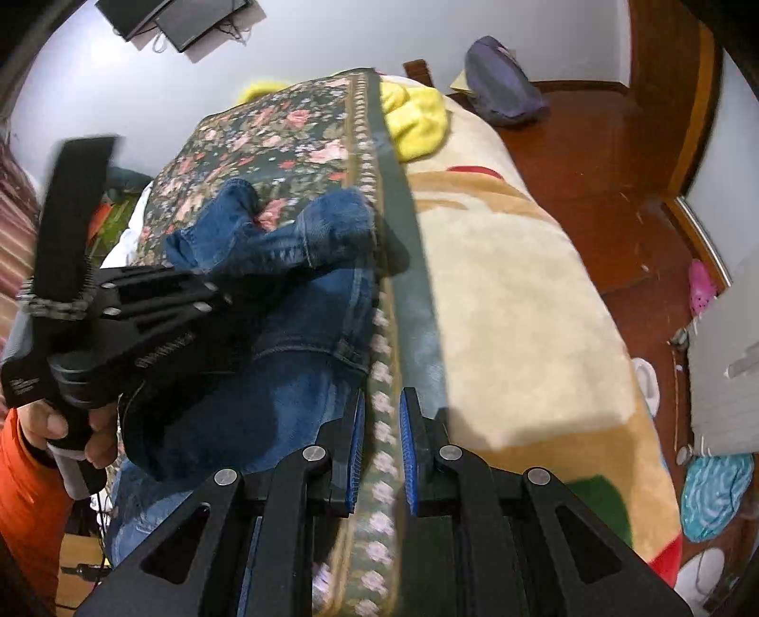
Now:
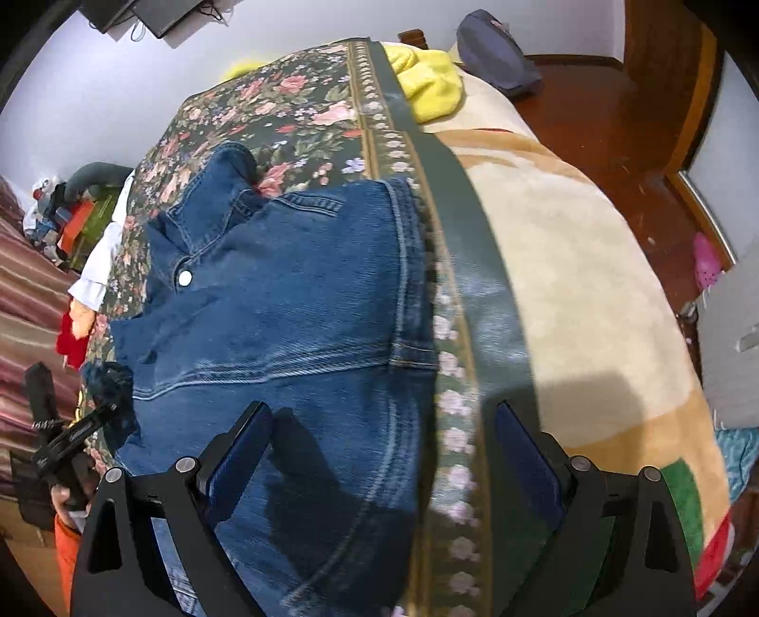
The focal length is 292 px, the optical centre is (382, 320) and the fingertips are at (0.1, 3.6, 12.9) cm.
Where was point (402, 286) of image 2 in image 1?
[351, 305]
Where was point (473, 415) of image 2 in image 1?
[395, 412]
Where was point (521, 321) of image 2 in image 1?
[439, 341]
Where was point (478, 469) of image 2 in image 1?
[397, 457]
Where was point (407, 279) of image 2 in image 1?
[356, 301]
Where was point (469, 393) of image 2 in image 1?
[394, 395]
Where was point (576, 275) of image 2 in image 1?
[499, 304]
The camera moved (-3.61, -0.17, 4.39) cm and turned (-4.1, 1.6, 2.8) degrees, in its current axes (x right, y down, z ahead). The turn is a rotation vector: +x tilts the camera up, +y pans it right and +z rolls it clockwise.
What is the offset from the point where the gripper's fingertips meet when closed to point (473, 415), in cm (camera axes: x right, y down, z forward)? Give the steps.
In image 1: (395, 412)
Lens distortion: too large to triangulate
Depth ~ 12.4 cm
Right of the camera ~ 4.2 cm
Down from the camera ~ 4.3 cm
From the fingertips = (right, down, depth) - fingertips = (4.2, 4.3, 12.4) - (0.1, 3.6, 12.9) = (4.1, 0.7, -0.5) cm
Is that point where the fingertips would close? maybe
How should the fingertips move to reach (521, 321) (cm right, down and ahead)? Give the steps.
In image 1: (439, 341)
Lens distortion: too large to triangulate
Depth ~ 12.8 cm
Right of the camera ~ 6.6 cm
Down from the camera ~ 0.1 cm
From the fingertips = (right, down, depth) - fingertips = (6.6, 0.1, 12.8) - (0.1, 3.6, 12.9) = (6.5, -3.5, -0.1) cm
Is that point where the fingertips would close? no
